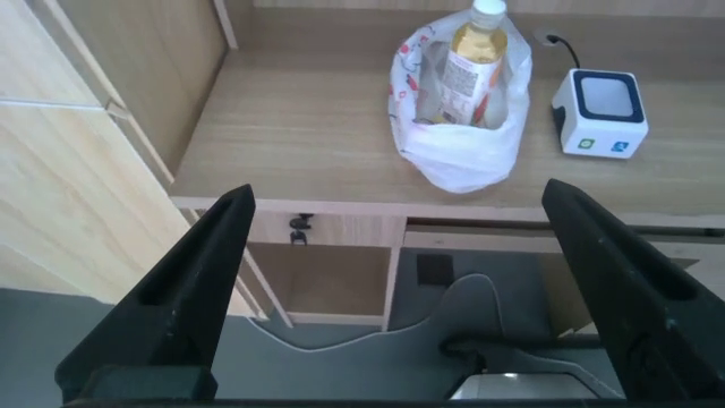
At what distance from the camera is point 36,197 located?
0.60 metres

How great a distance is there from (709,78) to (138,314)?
85.3 centimetres

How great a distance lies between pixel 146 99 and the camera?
0.47 m

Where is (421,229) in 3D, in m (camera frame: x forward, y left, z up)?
(0.557, -0.095, -0.023)

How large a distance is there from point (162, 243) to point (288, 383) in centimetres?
53.4

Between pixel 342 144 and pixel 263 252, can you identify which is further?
pixel 263 252

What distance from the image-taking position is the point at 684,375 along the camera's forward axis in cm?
7.2

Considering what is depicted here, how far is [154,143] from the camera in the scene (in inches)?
19.53

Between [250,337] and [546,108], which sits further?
[250,337]

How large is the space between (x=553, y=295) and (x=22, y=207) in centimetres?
122.5

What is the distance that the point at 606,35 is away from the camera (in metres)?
0.68

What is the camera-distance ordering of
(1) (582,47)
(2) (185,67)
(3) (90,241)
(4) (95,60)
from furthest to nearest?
(3) (90,241) > (1) (582,47) > (2) (185,67) > (4) (95,60)

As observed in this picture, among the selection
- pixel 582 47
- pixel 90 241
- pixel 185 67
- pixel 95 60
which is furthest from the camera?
pixel 90 241

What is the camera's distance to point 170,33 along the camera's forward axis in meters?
0.50

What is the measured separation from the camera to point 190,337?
0.282 feet

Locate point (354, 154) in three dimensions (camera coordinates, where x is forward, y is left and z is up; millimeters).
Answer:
(520, 5, 82)

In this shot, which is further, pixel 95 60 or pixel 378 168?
pixel 378 168

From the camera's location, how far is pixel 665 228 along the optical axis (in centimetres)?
52.4

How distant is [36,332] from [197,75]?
1.03 meters

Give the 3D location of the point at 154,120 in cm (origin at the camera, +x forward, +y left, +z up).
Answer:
(49.2, 26.3, 12.2)

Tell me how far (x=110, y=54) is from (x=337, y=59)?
34.1 centimetres

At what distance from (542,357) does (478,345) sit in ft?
0.56

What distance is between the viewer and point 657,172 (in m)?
0.50
